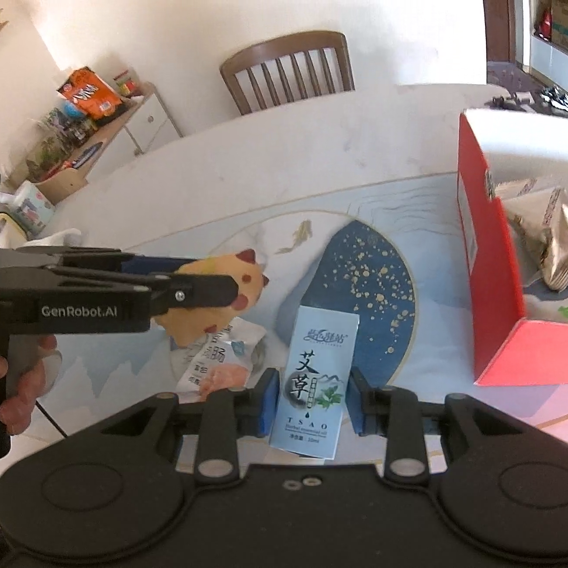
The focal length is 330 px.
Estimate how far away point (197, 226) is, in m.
0.373
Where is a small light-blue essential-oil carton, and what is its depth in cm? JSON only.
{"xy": [320, 354], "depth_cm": 13.0}
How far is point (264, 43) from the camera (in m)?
0.785
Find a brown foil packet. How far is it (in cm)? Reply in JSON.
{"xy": [551, 223], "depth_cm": 18.3}
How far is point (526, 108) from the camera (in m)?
0.366
